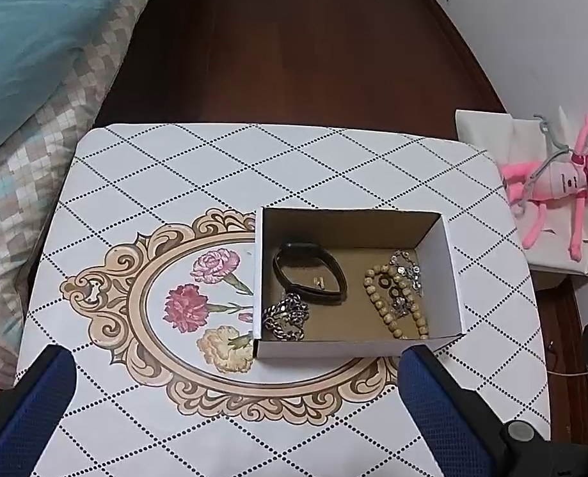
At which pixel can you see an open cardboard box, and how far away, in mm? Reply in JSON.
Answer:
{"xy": [445, 275], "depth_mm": 341}

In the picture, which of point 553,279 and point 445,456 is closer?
point 445,456

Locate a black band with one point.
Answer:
(308, 273)

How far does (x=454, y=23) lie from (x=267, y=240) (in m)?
1.490

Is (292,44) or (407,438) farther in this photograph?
(292,44)

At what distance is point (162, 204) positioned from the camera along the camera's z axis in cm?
40.8

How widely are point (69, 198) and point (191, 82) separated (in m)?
0.864

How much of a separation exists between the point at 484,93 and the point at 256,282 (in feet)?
4.242

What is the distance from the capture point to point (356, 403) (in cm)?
33.3

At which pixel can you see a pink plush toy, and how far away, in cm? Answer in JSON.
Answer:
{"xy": [563, 181], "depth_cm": 73.4}

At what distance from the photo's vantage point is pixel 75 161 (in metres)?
0.423

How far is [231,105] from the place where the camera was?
1.102 metres

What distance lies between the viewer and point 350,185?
0.446 m

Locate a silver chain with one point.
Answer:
(286, 318)

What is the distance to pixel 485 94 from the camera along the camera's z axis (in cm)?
121.2

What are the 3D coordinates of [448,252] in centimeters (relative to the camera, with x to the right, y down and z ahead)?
(14.2, 1.3, 34.0)

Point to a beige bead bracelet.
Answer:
(397, 303)

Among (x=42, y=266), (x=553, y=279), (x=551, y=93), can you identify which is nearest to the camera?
(x=42, y=266)

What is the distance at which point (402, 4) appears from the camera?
1547mm

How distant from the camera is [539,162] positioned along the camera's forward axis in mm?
800

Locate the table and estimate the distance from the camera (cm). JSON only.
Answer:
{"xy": [231, 469], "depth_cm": 29.3}

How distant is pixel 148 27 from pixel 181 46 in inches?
8.32

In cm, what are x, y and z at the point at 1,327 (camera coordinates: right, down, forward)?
(-31.2, 10.0, 33.1)
